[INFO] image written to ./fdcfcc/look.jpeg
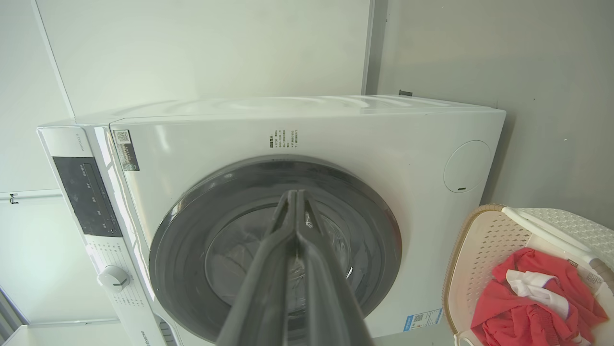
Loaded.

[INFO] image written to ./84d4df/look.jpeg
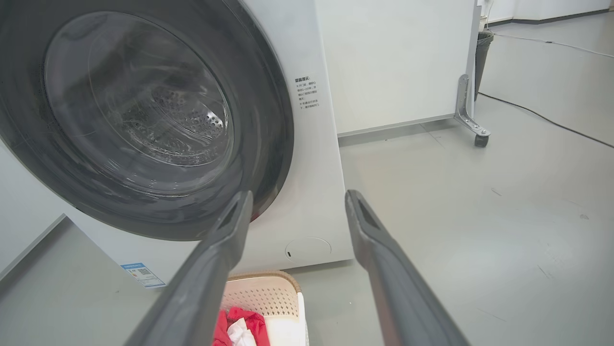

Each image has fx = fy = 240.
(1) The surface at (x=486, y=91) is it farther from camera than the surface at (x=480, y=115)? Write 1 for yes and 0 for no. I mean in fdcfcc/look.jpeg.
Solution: 1
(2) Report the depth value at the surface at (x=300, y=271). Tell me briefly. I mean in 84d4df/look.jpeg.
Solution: Around 24.7 inches.
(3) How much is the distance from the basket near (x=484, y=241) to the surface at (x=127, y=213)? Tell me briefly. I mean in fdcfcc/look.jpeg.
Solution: Roughly 25.0 inches.
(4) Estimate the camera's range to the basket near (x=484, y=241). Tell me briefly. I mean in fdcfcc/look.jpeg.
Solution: Looks like 16.8 inches.
